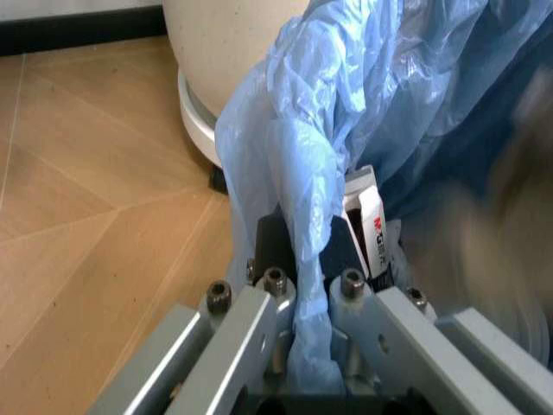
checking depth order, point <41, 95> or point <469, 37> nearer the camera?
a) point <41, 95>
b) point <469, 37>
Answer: b
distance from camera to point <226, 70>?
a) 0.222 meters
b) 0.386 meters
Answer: b
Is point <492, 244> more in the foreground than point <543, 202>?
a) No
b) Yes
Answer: a
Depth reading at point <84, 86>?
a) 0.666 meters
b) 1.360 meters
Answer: a
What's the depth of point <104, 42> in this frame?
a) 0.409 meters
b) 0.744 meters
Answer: b
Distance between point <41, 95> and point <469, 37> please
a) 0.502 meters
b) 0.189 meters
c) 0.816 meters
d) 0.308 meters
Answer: c
